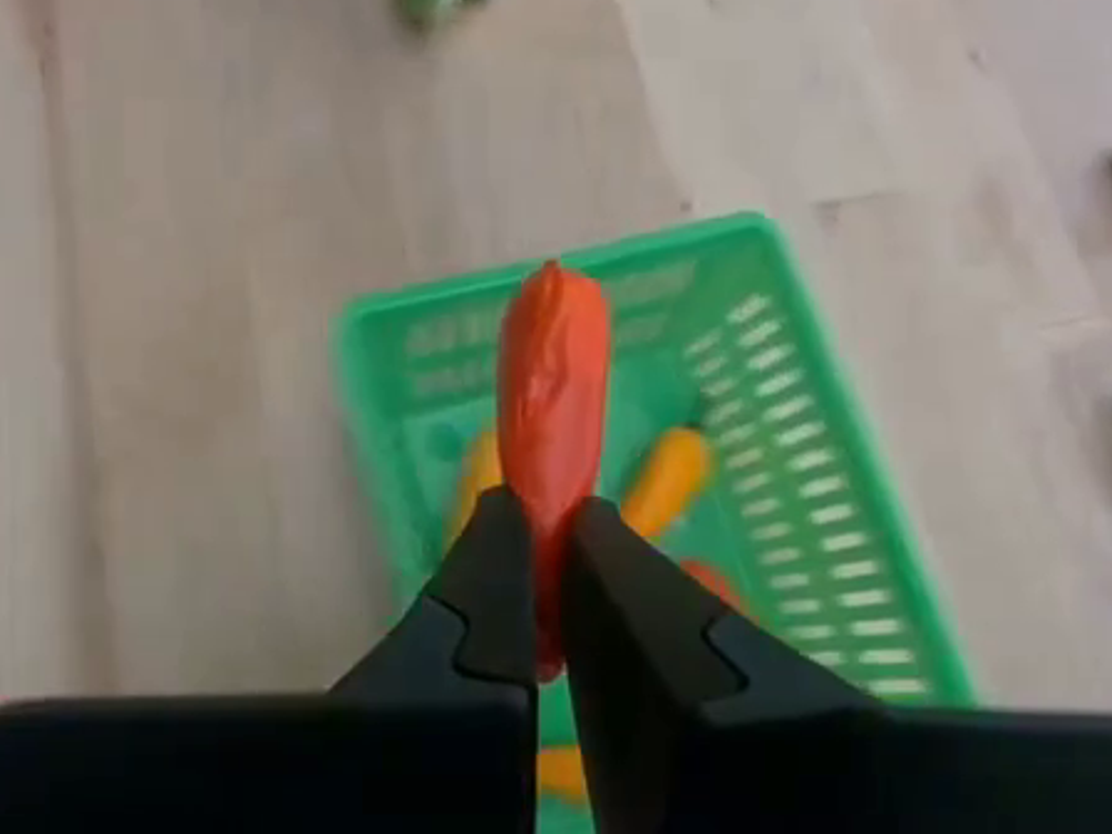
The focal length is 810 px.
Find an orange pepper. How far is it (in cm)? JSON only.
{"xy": [557, 348], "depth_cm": 10.7}
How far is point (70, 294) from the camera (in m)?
0.23
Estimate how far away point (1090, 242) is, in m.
0.28
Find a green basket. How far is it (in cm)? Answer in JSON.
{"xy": [793, 524], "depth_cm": 21.2}
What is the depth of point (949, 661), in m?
0.17
